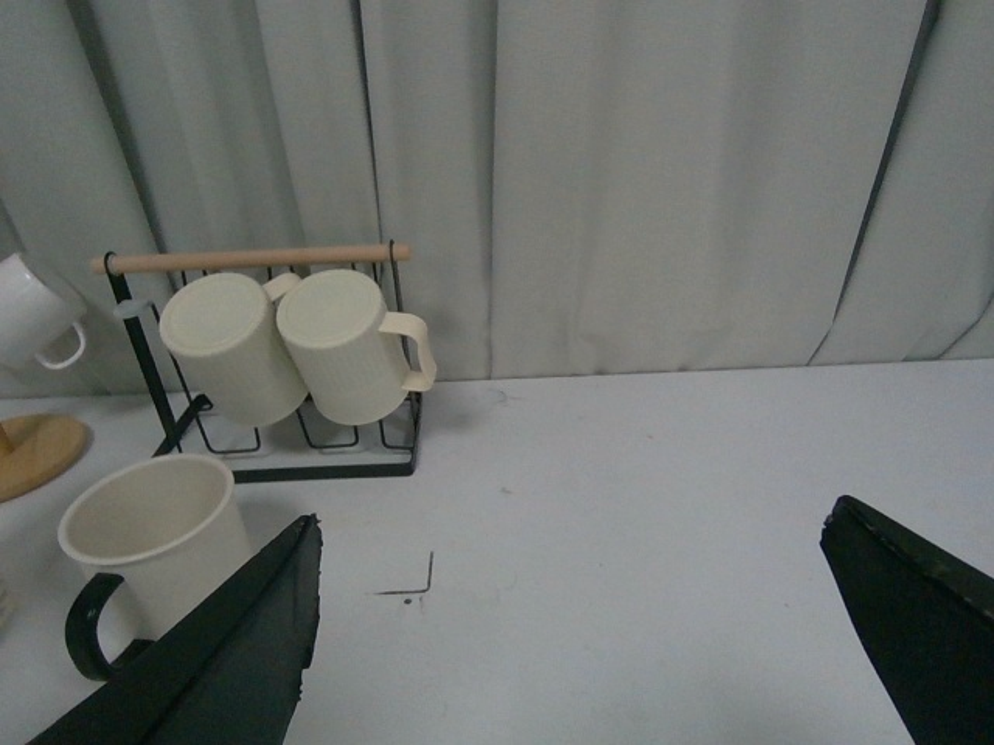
how far do I still have to push forward to be even with the cup near (x=339, y=332) 0.302 metres
Is the cup near (x=339, y=332) right of the gripper or left of it? Left
